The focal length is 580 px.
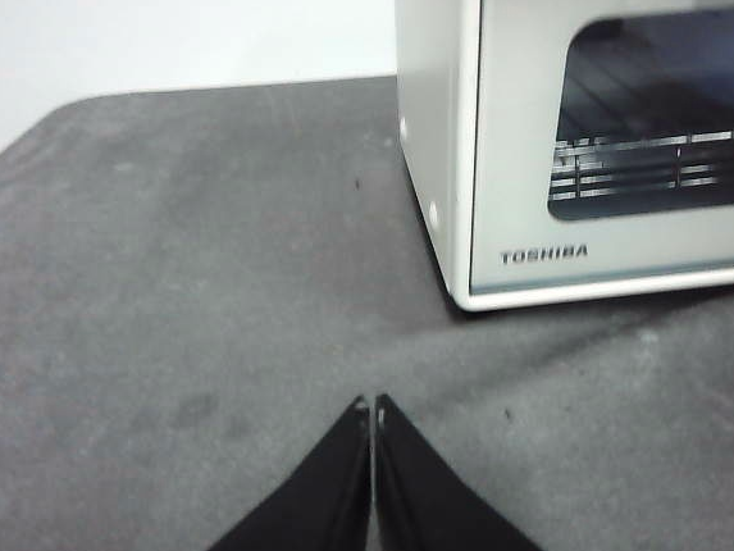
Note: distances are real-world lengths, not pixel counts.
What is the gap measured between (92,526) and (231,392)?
0.079 meters

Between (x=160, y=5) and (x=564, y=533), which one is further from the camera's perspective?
(x=160, y=5)

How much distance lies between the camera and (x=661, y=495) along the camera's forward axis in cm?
22.2

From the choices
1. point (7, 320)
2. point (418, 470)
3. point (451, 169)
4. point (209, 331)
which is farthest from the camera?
point (7, 320)

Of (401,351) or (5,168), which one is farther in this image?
(5,168)

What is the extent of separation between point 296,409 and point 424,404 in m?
0.059

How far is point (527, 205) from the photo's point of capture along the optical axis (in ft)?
0.846

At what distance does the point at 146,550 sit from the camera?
8.69 inches

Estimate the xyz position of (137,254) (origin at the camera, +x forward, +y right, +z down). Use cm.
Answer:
(39.2, -15.3, -1.4)

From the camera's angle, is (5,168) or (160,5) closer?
(5,168)

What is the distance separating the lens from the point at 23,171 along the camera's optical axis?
20.68 inches

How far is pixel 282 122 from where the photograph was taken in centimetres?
57.9

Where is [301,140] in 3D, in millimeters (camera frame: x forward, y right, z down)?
(537, -60, -125)

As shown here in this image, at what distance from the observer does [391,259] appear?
1.197ft

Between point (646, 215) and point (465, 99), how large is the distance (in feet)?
0.356

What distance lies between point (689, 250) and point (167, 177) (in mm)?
391

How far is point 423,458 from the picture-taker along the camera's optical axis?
9.1 centimetres

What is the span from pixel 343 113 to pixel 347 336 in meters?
0.340

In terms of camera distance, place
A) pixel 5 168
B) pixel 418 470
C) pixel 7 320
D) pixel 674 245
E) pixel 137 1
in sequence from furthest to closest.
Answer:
pixel 137 1 → pixel 5 168 → pixel 7 320 → pixel 674 245 → pixel 418 470

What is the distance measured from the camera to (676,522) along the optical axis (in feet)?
0.698

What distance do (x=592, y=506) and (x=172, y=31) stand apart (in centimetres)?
62.9

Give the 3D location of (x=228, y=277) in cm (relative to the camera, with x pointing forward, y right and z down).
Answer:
(36.2, -8.6, 0.1)

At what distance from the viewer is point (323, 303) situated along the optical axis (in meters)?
0.335
